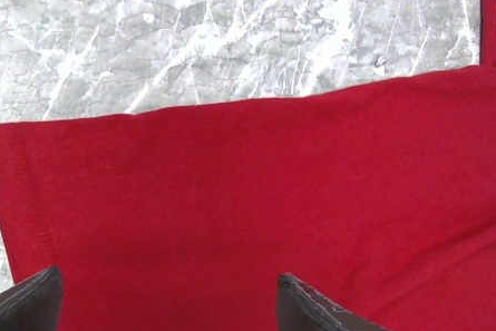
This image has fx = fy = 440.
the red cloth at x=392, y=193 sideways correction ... 0.16 m to the right.
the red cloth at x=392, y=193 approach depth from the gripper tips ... 0.15 m.
